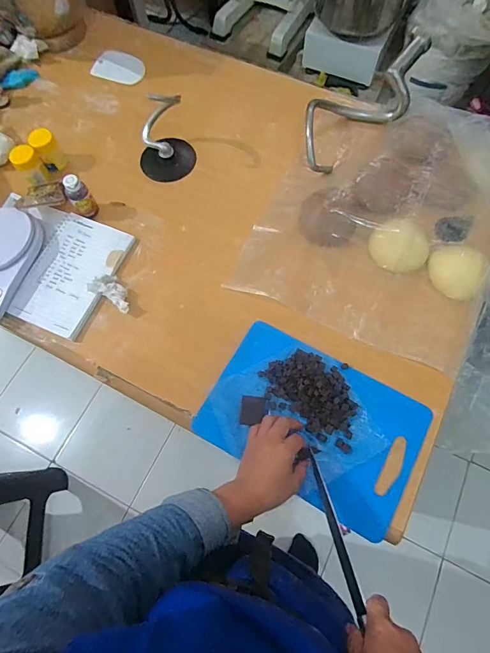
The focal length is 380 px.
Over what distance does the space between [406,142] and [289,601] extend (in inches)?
28.60

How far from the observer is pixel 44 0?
0.790 metres

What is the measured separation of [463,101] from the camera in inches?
60.87

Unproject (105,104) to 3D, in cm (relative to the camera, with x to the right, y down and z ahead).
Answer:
(-30.0, -47.7, 82.3)

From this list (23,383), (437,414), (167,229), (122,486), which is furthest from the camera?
(23,383)

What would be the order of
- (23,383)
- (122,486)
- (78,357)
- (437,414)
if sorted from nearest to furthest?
(437,414), (78,357), (122,486), (23,383)

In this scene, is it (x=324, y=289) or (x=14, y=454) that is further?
(x=14, y=454)

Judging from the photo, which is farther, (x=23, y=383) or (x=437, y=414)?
(x=23, y=383)

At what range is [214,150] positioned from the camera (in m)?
0.766

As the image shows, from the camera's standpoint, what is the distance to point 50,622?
0.262 m

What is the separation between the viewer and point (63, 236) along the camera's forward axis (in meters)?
0.680

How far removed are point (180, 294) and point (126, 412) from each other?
31.01 inches

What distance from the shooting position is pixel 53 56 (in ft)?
2.833

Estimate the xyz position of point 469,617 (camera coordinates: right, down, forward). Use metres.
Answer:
(0.698, 0.907, 1.193)

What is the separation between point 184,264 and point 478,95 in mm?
1537

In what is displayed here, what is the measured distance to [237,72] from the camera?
0.842m

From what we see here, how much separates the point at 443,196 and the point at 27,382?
141.7cm

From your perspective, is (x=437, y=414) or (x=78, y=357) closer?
(x=437, y=414)

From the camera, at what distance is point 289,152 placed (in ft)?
2.499

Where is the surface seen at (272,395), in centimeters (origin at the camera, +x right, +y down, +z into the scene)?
(4.1, 10.3, 57.4)

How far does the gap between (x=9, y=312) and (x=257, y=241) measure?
429 millimetres

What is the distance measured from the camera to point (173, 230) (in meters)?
0.700

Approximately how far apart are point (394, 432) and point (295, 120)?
629 mm
